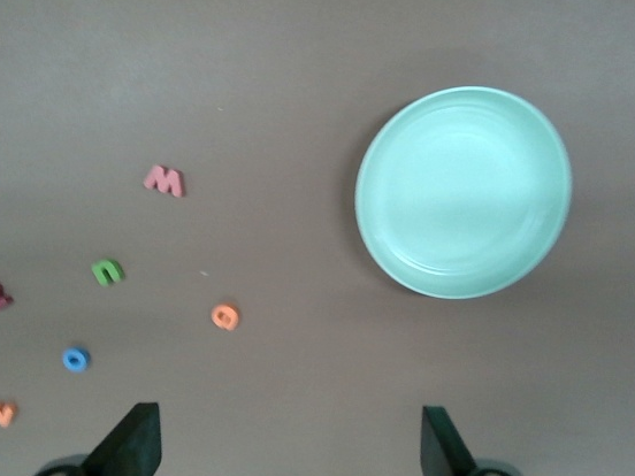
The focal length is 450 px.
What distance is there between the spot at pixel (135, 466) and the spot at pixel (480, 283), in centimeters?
38.1 centimeters.

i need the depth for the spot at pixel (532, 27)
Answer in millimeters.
400 millimeters.

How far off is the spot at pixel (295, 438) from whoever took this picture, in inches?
20.0 inches.

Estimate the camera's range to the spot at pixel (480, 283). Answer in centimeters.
44.1 centimeters.

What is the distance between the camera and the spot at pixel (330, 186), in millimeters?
437 millimeters.

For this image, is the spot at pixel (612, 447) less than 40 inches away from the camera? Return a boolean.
True

